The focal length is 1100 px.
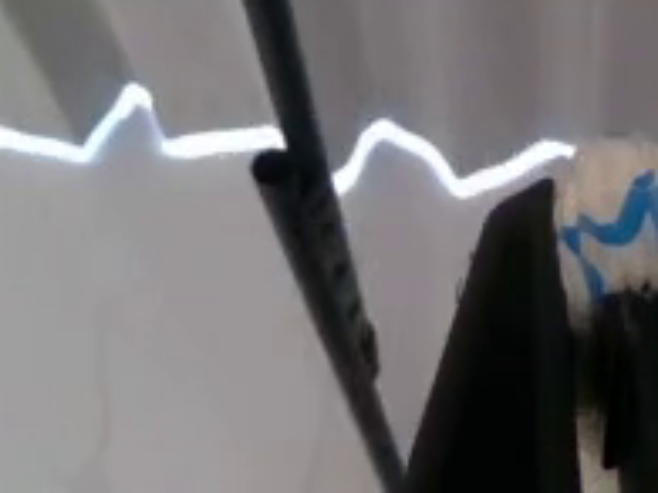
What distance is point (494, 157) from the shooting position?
1.44 meters

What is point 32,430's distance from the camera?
134.8 cm

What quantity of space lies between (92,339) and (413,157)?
464 mm

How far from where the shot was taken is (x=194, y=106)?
1.50m

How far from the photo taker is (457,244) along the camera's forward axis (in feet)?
4.56

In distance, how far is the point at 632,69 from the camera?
1277mm

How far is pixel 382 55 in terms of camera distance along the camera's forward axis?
1396 millimetres

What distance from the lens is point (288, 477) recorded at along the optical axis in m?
1.27

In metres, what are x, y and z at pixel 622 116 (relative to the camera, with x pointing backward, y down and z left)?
(-1.335, -0.162, -0.366)

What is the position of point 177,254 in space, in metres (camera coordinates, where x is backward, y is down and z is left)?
(-1.422, 0.010, 0.182)

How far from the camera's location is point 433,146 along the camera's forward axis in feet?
4.80

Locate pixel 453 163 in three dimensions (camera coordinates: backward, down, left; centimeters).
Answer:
(-144.4, -10.9, -16.8)

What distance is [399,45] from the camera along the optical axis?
1.36 metres
